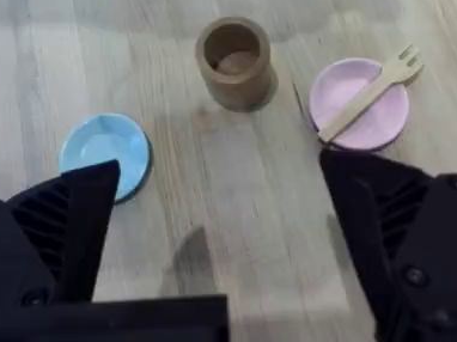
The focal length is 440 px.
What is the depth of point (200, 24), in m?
0.412
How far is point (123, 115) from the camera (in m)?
0.394
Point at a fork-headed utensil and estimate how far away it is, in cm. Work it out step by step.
Position in the image: (373, 91)
Endpoints: (319, 130), (419, 56)
Size in the image = sqrt((419 - 319)**2 + (130 - 56)**2) = 124 px
Physical size ~ 10.4 cm
Distance = focal length * physical size / size in the image = 440 * 10.4 / 124 = 36.9 cm
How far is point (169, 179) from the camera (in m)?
0.372
